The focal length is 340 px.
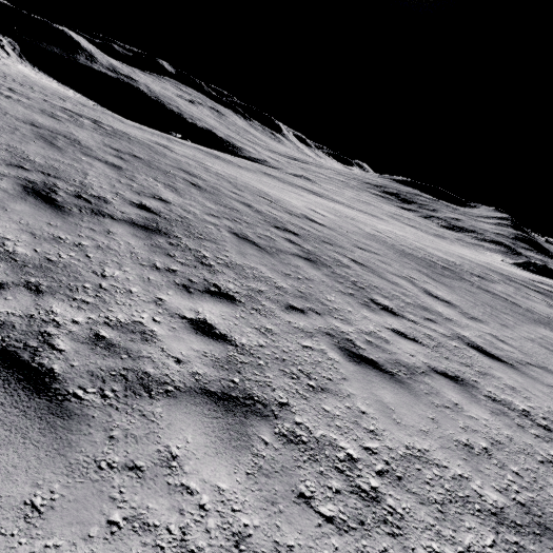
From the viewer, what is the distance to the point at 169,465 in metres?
2.33

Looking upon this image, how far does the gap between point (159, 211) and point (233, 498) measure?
20.3 feet

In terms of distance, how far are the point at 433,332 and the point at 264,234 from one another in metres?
4.63

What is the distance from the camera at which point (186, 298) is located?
15.0 ft

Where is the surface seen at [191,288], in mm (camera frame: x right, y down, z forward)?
(-1262, 173, 4862)

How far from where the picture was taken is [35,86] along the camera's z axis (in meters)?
45.5

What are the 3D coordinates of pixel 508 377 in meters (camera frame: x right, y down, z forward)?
(4.35, 1.92, 6.64)

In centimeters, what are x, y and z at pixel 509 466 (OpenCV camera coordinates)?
(264, 217, 400)

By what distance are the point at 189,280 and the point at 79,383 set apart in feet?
8.41

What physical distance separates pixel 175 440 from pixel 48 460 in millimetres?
835

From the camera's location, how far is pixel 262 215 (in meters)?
11.0

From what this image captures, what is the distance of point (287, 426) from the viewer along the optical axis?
10.3ft

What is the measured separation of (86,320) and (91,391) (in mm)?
980

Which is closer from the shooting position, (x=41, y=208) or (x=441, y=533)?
(x=441, y=533)

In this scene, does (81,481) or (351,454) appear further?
(351,454)

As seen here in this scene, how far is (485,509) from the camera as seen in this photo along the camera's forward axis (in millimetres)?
3212

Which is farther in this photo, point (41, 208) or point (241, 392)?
point (41, 208)

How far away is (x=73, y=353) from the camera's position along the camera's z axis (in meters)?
2.87

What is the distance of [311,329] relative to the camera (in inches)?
206

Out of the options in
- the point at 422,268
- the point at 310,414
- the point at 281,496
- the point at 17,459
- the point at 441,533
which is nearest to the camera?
the point at 17,459

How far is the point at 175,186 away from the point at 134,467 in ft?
28.3

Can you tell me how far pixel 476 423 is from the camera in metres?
4.58

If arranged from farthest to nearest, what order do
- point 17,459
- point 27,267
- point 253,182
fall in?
point 253,182 → point 27,267 → point 17,459
